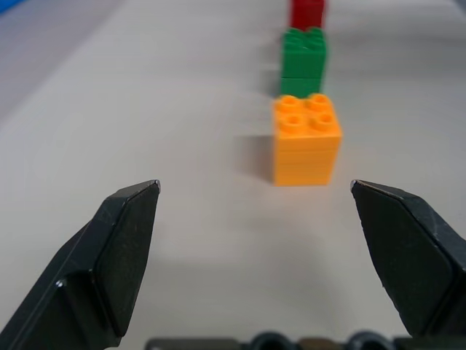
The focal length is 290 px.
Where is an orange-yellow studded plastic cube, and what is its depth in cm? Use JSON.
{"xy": [308, 130], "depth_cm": 13.8}
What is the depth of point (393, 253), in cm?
7.8
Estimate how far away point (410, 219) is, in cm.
7.1
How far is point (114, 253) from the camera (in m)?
0.066
